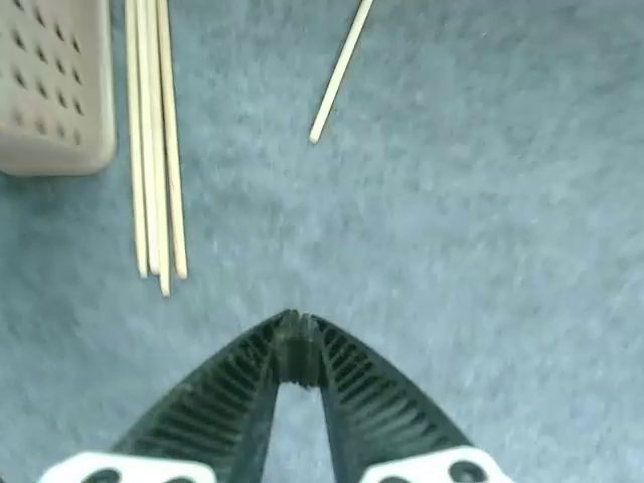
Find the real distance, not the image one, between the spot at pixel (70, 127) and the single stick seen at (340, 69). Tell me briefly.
Estimated: 14.5 centimetres.

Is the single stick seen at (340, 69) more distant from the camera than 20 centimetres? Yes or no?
yes

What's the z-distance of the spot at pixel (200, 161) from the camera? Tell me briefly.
The camera is 25.7 centimetres from the spot at pixel (200, 161).

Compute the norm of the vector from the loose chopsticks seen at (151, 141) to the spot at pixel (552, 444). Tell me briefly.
I get 29.1 centimetres.

